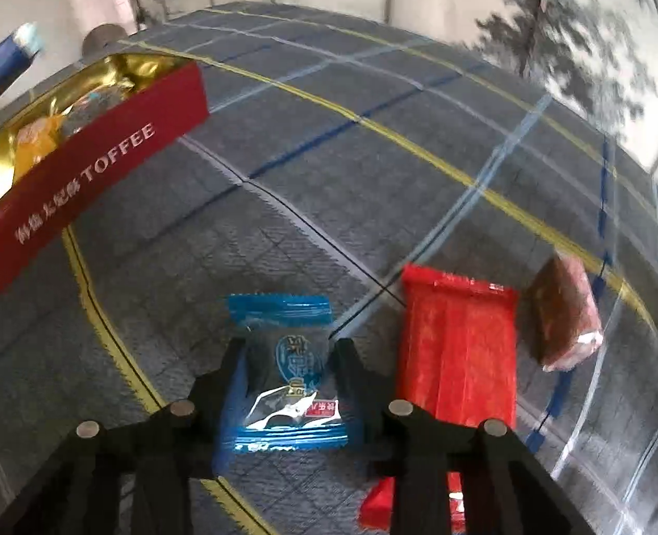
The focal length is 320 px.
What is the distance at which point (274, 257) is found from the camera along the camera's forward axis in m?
0.155

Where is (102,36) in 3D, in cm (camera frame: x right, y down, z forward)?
(-190.5, -205.4, 171.4)

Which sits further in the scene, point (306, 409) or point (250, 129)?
point (250, 129)

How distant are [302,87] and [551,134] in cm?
26.8

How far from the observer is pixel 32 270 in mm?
139

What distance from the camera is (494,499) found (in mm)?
46

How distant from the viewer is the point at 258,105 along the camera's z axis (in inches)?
9.50

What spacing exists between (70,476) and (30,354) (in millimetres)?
122

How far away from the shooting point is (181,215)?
16.8cm

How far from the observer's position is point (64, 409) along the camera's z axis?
10.0 cm

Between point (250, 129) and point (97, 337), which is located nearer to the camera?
point (97, 337)

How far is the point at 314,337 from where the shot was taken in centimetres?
12.0

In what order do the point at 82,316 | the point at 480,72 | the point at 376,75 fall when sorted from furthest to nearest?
the point at 480,72
the point at 376,75
the point at 82,316

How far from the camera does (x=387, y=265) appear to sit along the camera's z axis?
0.157 m

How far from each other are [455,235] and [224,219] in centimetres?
12.9

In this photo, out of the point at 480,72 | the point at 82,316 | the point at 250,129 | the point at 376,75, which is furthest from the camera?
the point at 480,72

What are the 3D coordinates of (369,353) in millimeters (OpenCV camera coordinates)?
(18, 36, 131)

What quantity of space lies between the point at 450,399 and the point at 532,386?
53mm

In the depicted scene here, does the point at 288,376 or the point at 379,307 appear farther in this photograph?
the point at 379,307

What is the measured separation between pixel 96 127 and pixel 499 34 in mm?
973

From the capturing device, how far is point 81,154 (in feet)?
0.486

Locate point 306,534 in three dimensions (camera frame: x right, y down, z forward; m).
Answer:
(-0.005, 0.099, 0.088)

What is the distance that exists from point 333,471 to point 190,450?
65 millimetres
